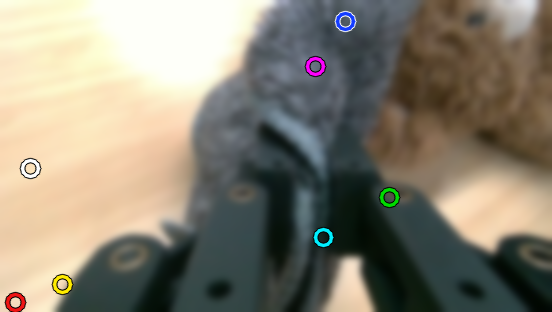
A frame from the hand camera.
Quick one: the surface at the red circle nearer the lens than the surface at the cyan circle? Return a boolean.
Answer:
false
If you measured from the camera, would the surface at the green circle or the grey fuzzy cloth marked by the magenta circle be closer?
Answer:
surface at the green circle
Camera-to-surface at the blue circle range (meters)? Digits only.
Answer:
0.099
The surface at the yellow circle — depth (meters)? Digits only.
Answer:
0.161
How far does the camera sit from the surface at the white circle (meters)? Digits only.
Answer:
0.194
